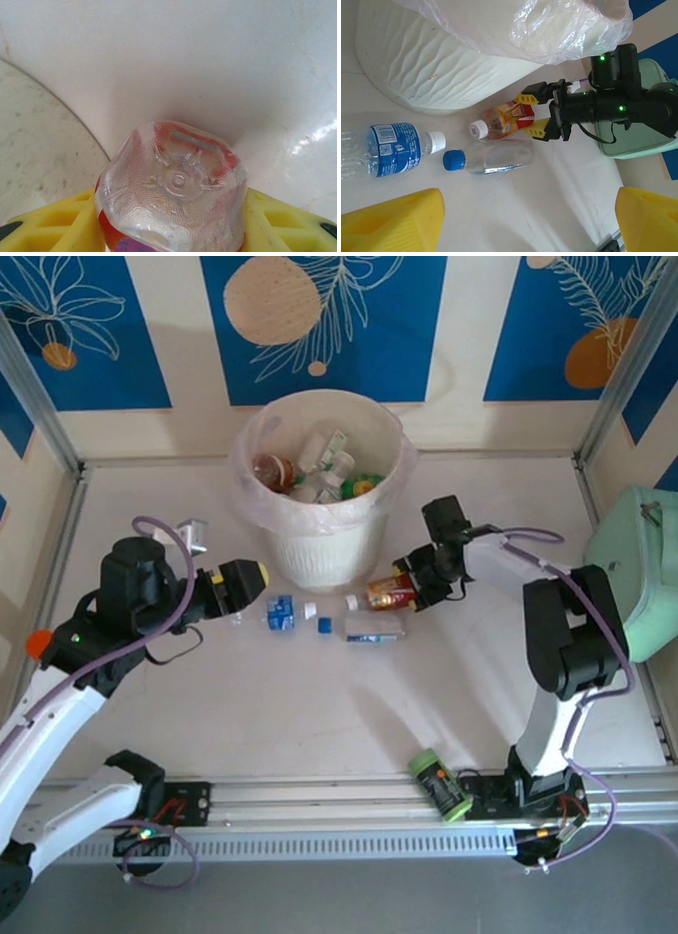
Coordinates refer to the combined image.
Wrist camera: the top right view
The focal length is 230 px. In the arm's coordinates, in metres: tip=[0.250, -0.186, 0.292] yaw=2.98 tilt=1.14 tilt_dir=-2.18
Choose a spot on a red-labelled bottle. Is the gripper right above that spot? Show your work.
Red-labelled bottle: pixel (507, 120)
Where the gripper would land: (373, 227)
Gap right in the picture ≈ 0.149 m
Gap up in the picture ≈ 0.175 m
Picture right, in the arm's axes = (cos(yaw), sin(yaw)) = (cos(2.98), sin(2.98)) = (-0.987, 0.161)
Picture up, in the arm's axes = (-sin(yaw), cos(yaw)) = (-0.161, -0.987)
Move = gap right × picture right + gap up × picture up = 0.149 × (-0.987, 0.161) + 0.175 × (-0.161, -0.987) = (-0.175, -0.149) m
New position = tip + move = (0.250, -0.186) + (-0.175, -0.149) = (0.075, -0.335) m
Distance to move = √((-0.175)² + (-0.149)²) = 0.230 m
Lined up (within 0.02 m)? 0.230 ≥ 0.02, so no
